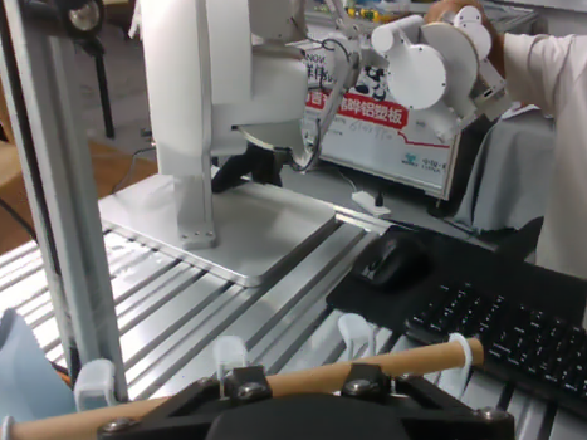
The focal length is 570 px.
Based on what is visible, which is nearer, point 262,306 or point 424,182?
point 262,306

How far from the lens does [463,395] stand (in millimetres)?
528

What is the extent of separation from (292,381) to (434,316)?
0.35 meters

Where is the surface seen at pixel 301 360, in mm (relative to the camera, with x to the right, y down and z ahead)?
(8, 138, 562)

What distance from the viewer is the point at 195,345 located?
22.79 inches

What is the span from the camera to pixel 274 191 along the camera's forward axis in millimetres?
852

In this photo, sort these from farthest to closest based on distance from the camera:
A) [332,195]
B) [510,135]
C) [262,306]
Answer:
[332,195] > [510,135] > [262,306]

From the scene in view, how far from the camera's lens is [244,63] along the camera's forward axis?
605 mm

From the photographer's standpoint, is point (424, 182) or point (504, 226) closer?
point (504, 226)

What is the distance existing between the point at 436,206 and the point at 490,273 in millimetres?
2083

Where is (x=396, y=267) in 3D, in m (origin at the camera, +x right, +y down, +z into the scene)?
(0.120, 0.055, 0.658)

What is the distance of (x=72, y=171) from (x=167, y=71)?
0.923ft

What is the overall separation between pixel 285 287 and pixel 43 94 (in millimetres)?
397

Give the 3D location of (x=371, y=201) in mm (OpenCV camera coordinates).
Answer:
(390, -91, 2820)

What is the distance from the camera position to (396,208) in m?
2.78

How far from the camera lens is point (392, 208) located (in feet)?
9.12

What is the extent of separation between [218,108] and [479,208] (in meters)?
2.08

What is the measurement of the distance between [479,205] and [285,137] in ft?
6.61

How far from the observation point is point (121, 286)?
0.66m

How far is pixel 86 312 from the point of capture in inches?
15.87

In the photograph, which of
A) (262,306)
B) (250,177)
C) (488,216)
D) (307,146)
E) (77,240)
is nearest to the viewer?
(77,240)

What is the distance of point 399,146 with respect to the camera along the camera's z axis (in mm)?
2691

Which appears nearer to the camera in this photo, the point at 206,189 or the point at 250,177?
the point at 206,189
